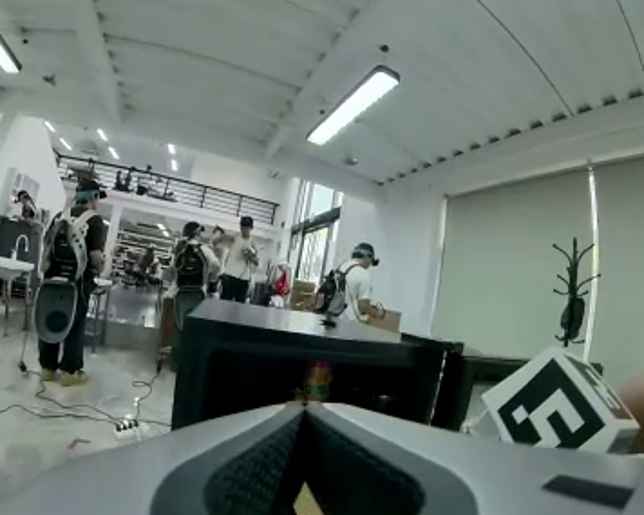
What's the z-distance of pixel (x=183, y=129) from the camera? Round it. From where the picture was taken, pixel (x=183, y=129) is about 2.9 metres away.
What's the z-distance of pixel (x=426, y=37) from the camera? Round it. From where the picture was taken, pixel (x=426, y=37) is about 1.5 metres away.
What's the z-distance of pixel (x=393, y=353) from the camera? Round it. From where the picture was taken, pixel (x=393, y=353) is about 0.4 metres away.
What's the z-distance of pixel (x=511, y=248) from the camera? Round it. From where the picture was taken, pixel (x=511, y=248) is about 2.5 metres away.
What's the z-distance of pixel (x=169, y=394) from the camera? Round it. From where the picture was taken, pixel (x=169, y=394) is about 1.9 metres away.
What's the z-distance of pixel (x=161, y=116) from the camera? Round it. From where the picture was taken, pixel (x=161, y=116) is about 2.7 metres away.
